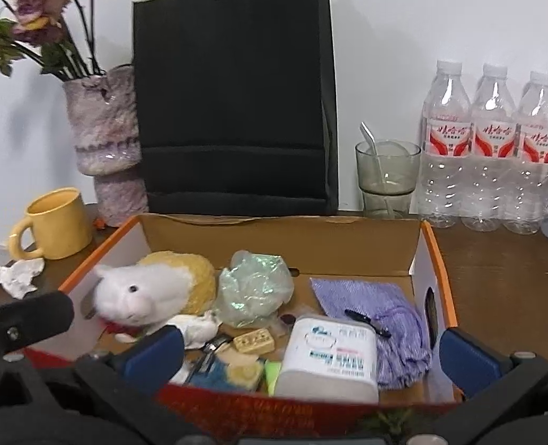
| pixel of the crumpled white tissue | (13,276) |
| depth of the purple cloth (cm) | 33.9 |
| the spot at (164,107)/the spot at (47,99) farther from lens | spot at (47,99) |
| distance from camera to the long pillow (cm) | not in the image |
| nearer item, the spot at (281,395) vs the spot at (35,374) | spot at (35,374) |
